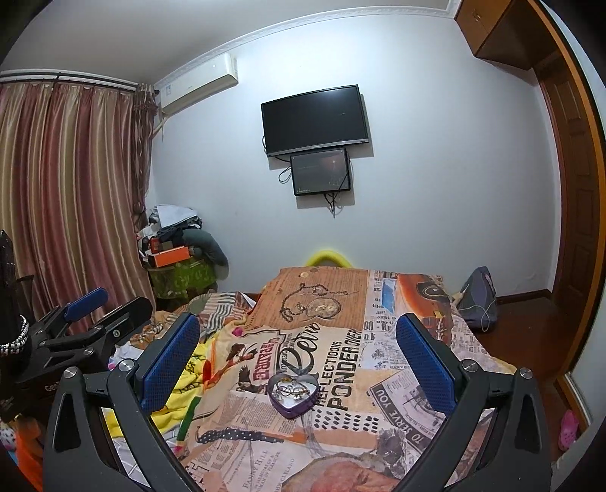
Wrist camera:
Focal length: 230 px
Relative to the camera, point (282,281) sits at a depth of 3.2 feet.
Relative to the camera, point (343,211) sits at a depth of 5.3 feet.
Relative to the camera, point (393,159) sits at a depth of 4.6 feet.
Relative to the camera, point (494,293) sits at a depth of 3.8 feet.
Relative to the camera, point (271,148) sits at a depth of 5.2 feet.
